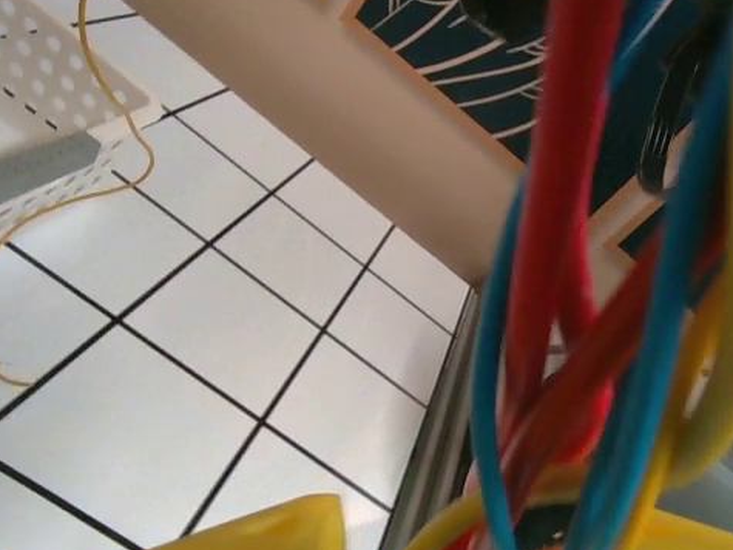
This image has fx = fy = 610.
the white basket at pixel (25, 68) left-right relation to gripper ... left
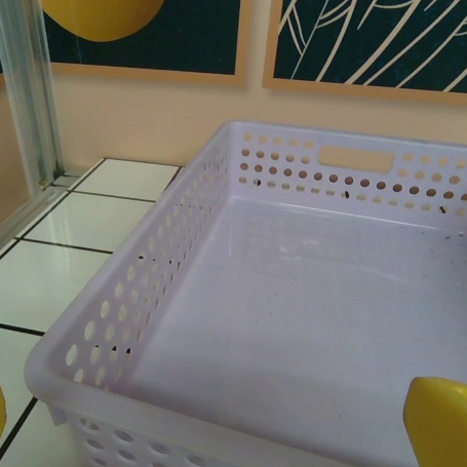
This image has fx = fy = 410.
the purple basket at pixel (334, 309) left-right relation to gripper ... right
